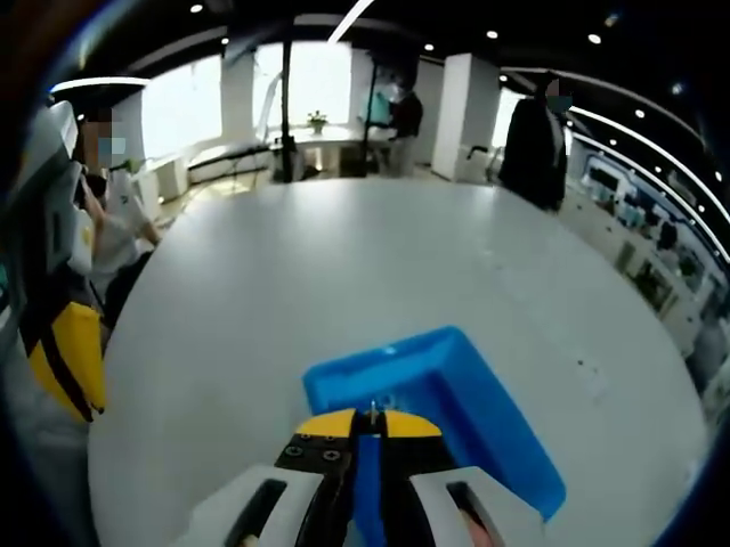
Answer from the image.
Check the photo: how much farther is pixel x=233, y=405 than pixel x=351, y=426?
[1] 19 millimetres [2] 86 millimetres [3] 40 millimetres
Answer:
2
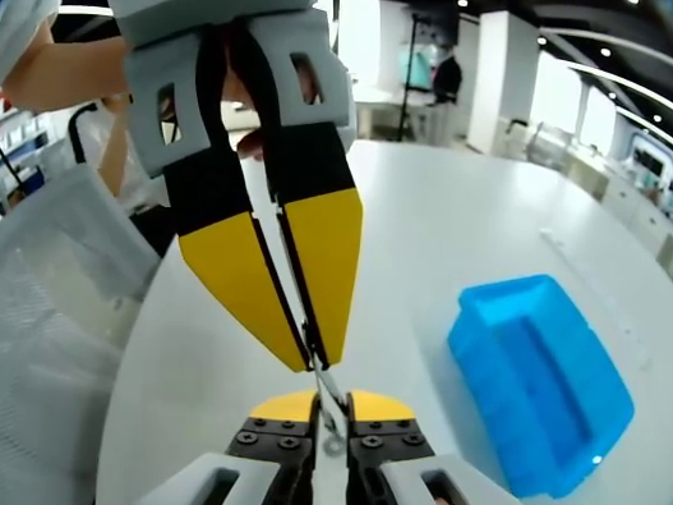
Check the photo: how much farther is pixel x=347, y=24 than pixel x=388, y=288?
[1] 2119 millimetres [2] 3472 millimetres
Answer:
1
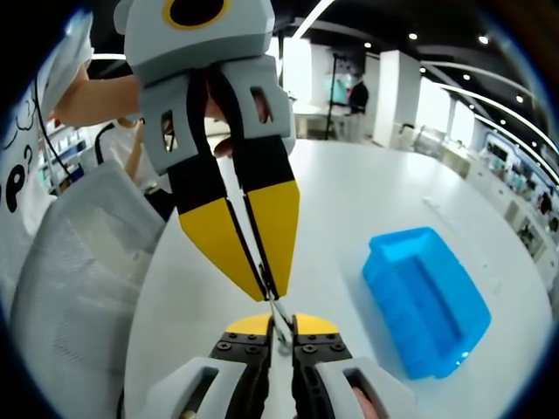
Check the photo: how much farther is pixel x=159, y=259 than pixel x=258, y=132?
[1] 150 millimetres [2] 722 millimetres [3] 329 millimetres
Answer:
1
